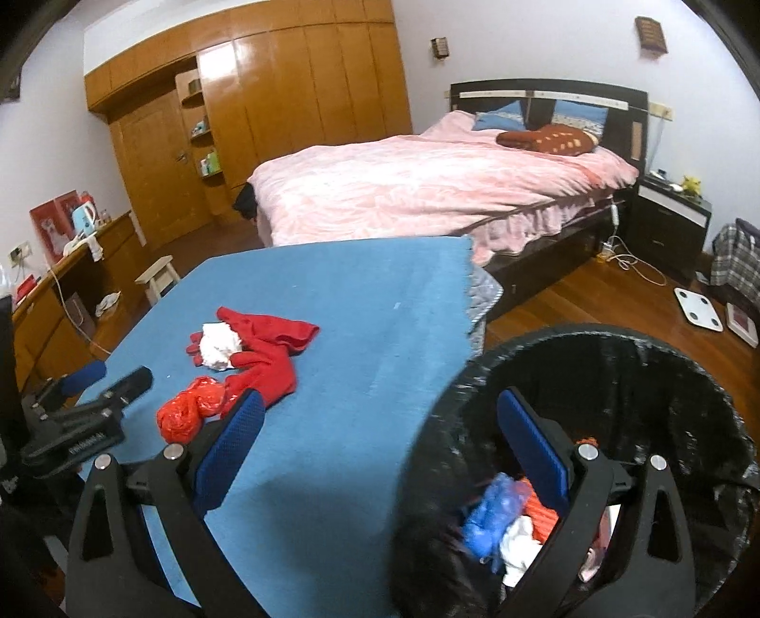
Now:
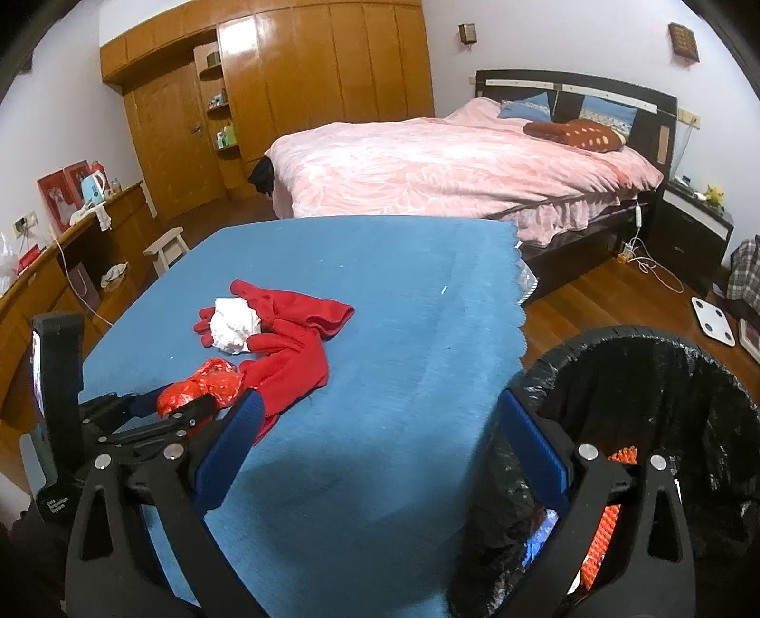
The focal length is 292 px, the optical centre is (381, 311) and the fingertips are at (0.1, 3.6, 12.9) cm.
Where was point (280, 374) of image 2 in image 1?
[255, 384]
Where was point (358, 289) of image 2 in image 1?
[324, 309]
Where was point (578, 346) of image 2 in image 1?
[513, 347]
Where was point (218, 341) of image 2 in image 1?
[207, 360]
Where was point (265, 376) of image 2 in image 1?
[244, 386]
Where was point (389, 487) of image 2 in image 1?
[344, 474]
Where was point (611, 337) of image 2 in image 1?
[550, 336]
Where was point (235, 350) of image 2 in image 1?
[221, 367]
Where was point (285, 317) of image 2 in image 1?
[261, 337]
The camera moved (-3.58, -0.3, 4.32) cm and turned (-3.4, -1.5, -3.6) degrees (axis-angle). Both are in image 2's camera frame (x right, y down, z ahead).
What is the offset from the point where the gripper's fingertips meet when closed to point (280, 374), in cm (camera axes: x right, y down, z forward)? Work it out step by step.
In image 1: (255, 384)
Lens distortion: too large to triangulate
Depth by eye: about 20.4 cm
Right of the camera: about -7.5 cm
Down from the camera: about 4.6 cm
Offset = (right, down, depth) - fingertips = (-7.5, 4.6, 20.4) - (0.1, 3.6, 12.9) = (-7.6, 1.0, 7.5) cm
Would the fingertips close on that exact spot? no
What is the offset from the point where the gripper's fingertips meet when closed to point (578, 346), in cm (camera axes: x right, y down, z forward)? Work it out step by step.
In image 1: (513, 347)
Lens distortion: too large to triangulate
Depth by eye: about 19.3 cm
Right of the camera: about 15.8 cm
Down from the camera: about 2.8 cm
Offset = (right, down, depth) - fingertips = (15.8, 2.8, 19.3) - (0.1, 3.6, 12.9) = (15.7, -0.8, 6.4) cm
Would the fingertips close on that exact spot? no
